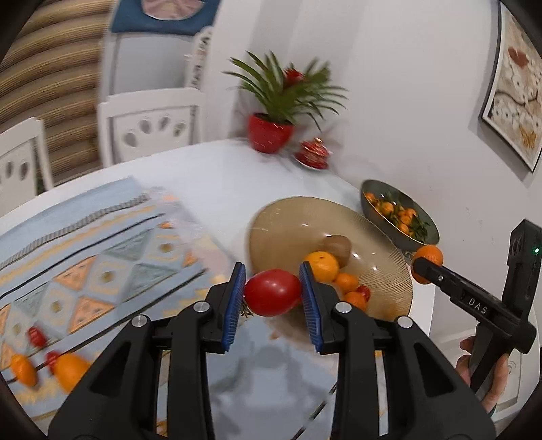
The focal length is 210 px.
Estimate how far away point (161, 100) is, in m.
0.507
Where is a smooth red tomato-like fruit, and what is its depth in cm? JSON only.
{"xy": [273, 291], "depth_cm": 10.9}
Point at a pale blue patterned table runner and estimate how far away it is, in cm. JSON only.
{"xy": [102, 257], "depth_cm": 22.2}
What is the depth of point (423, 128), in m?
0.453
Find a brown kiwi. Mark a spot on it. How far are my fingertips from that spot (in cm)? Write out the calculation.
Where the fingertips would meet: at (270, 271), depth ≈ 13.1 cm
Brown kiwi: at (335, 249), depth ≈ 32.9 cm
Ahead = object depth − fingertip depth = 32.9 − 13.1 = 19.8 cm
Right of the fingertips ≈ 10.6 cm
Down from the fingertips ≈ 1.8 cm
Distance = √(ahead² + right² + down²) = √(19.8² + 10.6² + 1.8²) = 22.5 cm
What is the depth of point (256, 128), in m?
0.608
